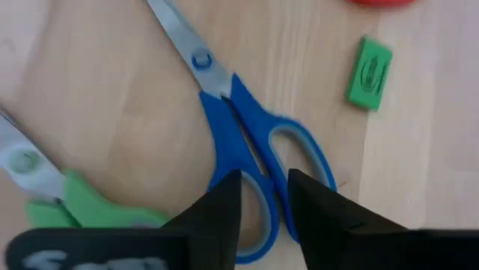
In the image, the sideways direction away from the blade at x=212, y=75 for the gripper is right.
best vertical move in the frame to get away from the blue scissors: down
